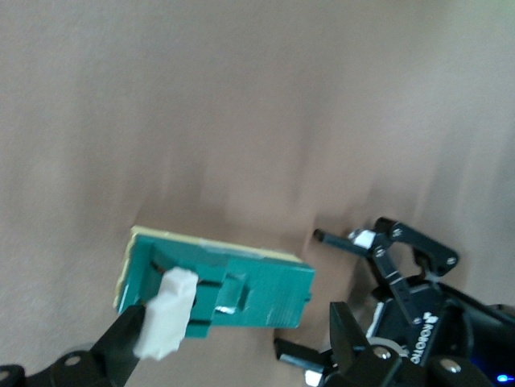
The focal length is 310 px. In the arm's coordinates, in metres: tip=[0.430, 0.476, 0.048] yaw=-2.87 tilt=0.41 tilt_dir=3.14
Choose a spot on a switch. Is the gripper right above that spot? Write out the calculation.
Switch: pixel (222, 291)
Going straight down, the gripper lands at: (226, 288)
Gap right in the image ≈ -0.001 m
Gap up in the image ≈ -0.002 m
Image right, in the arm's axes = (cos(yaw), sin(yaw)) = (cos(-2.87), sin(-2.87)) = (-0.963, -0.268)
Image up, in the arm's axes = (-sin(yaw), cos(yaw)) = (0.268, -0.963)
Move = gap right × image right + gap up × image up = -0.001 × (-0.963, -0.268) + (-0.002) × (0.268, -0.963) = (0.000, 0.002) m
Goal = tip + move = (0.430, 0.476) + (0.000, 0.002) = (0.430, 0.478) m
Length of the move = √(0.000² + 0.002²) = 0.002 m
Lined up (within 0.02 m)? 0.002 < 0.02, so yes
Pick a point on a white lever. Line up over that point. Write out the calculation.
White lever: pixel (164, 314)
Going straight down, the gripper lands at: (226, 288)
Gap right in the image ≈ -0.038 m
Gap up in the image ≈ 0.015 m (as if seen from straight overhead; perspective puts the point's pixel below the landing spot)
Image right, in the arm's axes = (cos(yaw), sin(yaw)) = (cos(-2.87), sin(-2.87)) = (-0.963, -0.268)
Image up, in the arm's axes = (-sin(yaw), cos(yaw)) = (0.268, -0.963)
Move = gap right × image right + gap up × image up = -0.038 × (-0.963, -0.268) + 0.015 × (0.268, -0.963) = (0.041, -0.004) m
Goal = tip + move = (0.430, 0.476) + (0.041, -0.004) = (0.471, 0.472) m
Length of the move = √(0.041² + (-0.004)²) = 0.041 m
Already lined up (within 0.02 m)? 0.041 ≥ 0.02, so no
